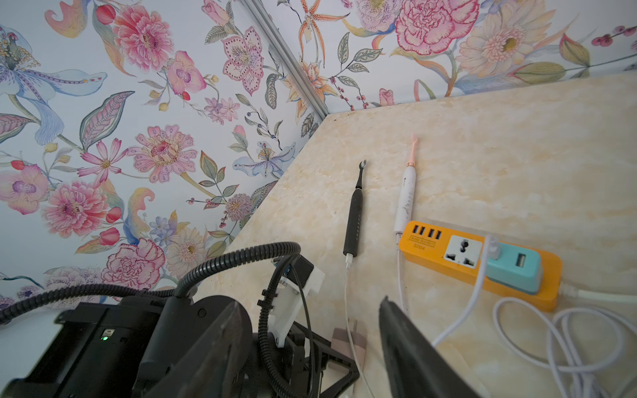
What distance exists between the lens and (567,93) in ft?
1.127

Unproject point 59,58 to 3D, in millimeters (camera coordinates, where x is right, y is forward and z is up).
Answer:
(-529, 465, 259)

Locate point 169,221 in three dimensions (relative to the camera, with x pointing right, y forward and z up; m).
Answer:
(-0.402, 0.634, -0.080)

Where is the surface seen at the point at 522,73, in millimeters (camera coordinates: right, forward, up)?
(388, 408, 201)

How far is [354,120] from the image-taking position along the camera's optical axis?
66.9cm

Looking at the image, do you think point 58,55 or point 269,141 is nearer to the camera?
point 58,55

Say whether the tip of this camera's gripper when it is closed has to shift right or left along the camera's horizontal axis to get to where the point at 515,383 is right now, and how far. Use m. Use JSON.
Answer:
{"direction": "right", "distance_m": 0.194}

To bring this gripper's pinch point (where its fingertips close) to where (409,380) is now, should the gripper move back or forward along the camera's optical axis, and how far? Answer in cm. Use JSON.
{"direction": "back", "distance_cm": 2.1}

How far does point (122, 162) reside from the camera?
21.80 inches

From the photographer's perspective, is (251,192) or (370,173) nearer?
(370,173)

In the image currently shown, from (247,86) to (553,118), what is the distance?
70.4 centimetres

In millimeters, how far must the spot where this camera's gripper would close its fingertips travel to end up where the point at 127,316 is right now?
157

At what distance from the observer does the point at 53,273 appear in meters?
0.510

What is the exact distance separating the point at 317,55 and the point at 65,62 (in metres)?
0.589

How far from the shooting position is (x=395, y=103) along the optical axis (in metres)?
0.626

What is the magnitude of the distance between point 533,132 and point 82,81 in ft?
2.855

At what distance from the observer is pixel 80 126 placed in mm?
501

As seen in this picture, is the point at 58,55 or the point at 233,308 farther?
the point at 58,55

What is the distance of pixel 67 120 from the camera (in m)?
0.487

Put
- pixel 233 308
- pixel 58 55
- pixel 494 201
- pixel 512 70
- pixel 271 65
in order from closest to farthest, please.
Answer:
1. pixel 233 308
2. pixel 494 201
3. pixel 512 70
4. pixel 58 55
5. pixel 271 65

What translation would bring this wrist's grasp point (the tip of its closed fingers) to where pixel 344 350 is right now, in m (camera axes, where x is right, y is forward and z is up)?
(0.045, 0.210, -0.153)

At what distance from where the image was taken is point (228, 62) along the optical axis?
0.659 meters

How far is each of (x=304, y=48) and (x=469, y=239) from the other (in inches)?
25.56

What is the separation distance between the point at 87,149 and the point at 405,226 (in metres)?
0.698

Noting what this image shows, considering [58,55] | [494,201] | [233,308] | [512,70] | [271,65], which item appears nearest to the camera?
[233,308]

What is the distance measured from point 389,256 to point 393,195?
0.380ft

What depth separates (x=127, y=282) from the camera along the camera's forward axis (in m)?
0.596
